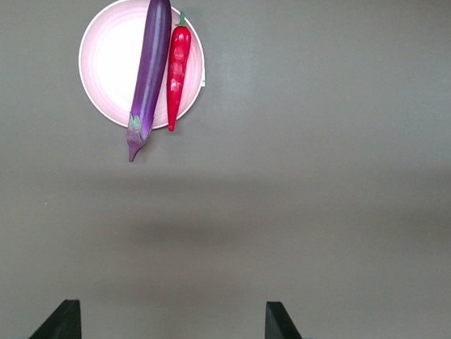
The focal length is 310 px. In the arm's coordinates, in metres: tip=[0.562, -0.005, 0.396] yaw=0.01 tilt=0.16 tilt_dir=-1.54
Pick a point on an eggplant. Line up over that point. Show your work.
Eggplant: at (147, 66)
Where the gripper would land: (187, 167)
Offset right in the image ≈ -0.053 m
Offset up in the image ≈ 0.161 m
Image right, in the arm's axes = (cos(yaw), sin(yaw)) = (cos(0.01), sin(0.01)) = (1.000, 0.010)
Image up, in the arm's axes = (-sin(yaw), cos(yaw)) = (-0.010, 1.000)
Move = offset right * image right + offset up * image up = -0.053 * (1.000, 0.010) + 0.161 * (-0.010, 1.000) = (-0.055, 0.160) m
Goal = tip + move = (0.562, -0.005) + (-0.055, 0.160) = (0.507, 0.155) m
Length of the move = sqrt((-0.055)^2 + 0.160^2) = 0.169 m
Already lined up (within 0.02 m)? 0.169 >= 0.02, so no
